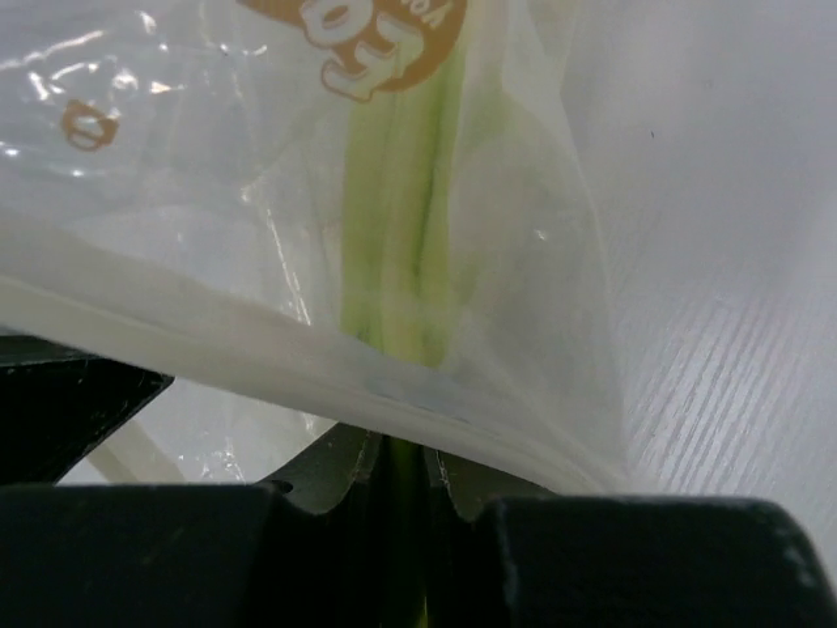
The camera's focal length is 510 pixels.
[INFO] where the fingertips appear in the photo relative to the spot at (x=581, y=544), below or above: Above.
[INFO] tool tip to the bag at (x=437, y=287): 55 millimetres.
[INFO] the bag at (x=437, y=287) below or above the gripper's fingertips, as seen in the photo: Above.
